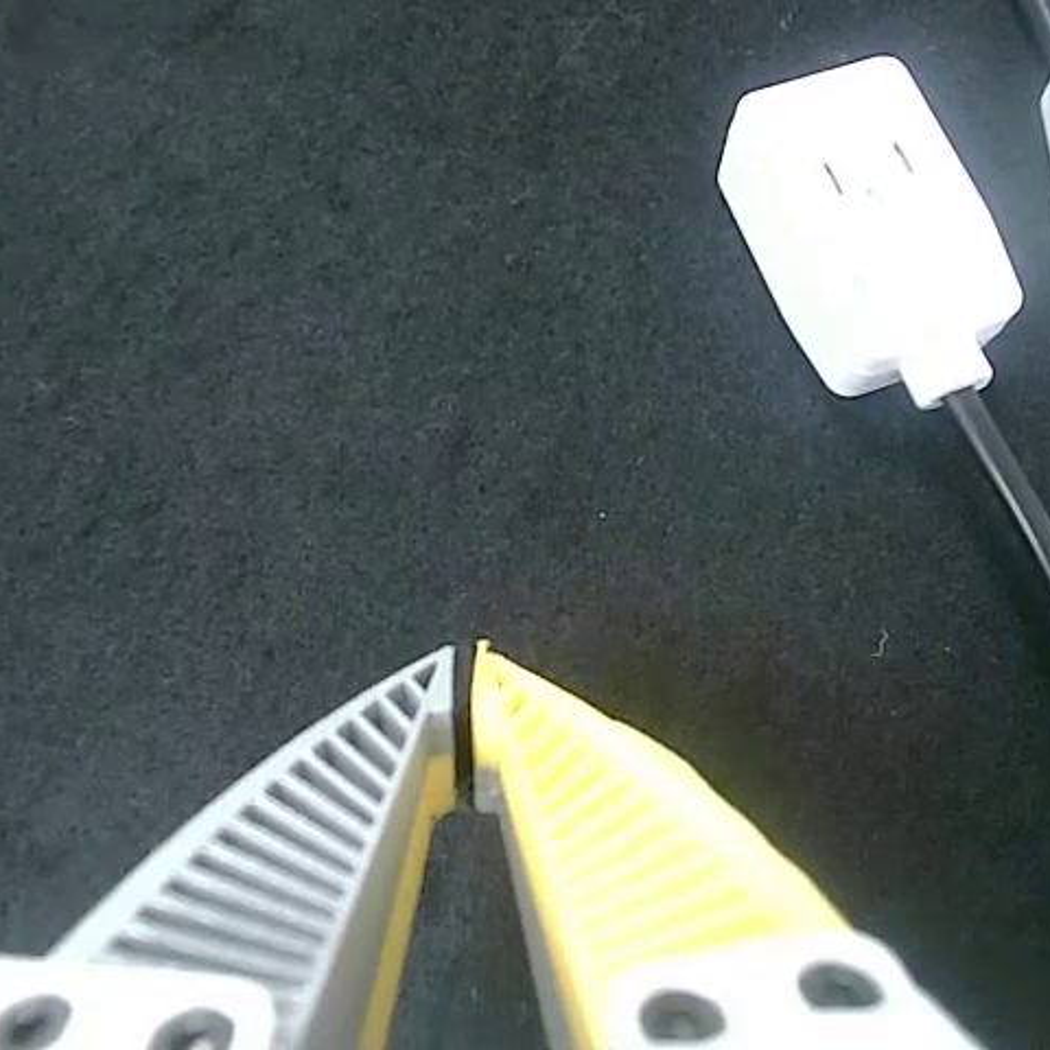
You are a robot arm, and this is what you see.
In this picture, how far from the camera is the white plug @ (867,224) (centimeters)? It's about 15.3 cm away.
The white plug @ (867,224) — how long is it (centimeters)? About 5.4 cm.
